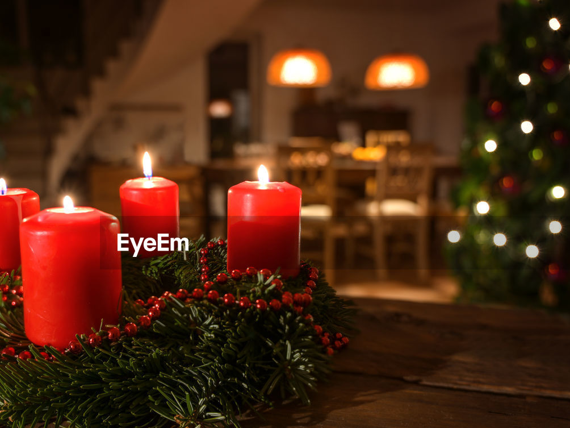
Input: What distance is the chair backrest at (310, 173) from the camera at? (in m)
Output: 4.849 meters.
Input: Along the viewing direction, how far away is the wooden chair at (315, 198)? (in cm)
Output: 481.2 centimeters.
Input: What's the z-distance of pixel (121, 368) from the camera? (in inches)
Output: 70.8 inches.
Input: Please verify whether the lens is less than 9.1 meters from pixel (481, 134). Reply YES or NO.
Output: YES.
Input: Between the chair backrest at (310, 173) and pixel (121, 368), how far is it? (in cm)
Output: 327.8 centimeters.
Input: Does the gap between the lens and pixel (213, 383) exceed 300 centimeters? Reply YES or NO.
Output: NO.
